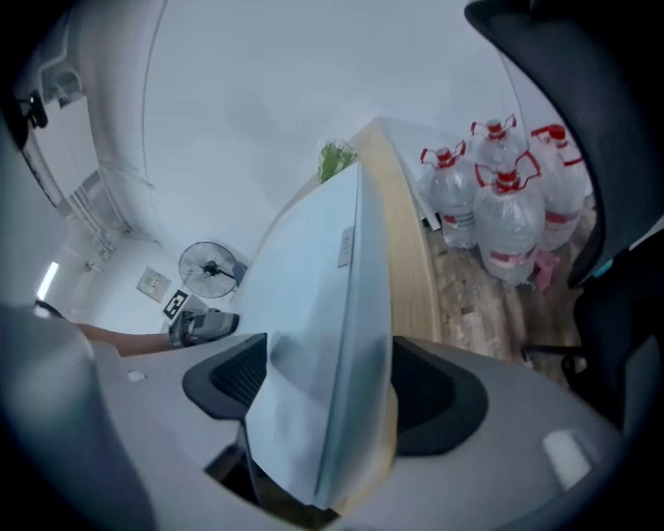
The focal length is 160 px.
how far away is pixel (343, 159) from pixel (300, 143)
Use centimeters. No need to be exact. 47
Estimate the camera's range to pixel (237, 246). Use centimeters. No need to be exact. 153
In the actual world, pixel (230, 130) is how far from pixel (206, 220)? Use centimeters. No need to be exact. 96
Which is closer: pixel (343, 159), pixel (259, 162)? pixel (343, 159)
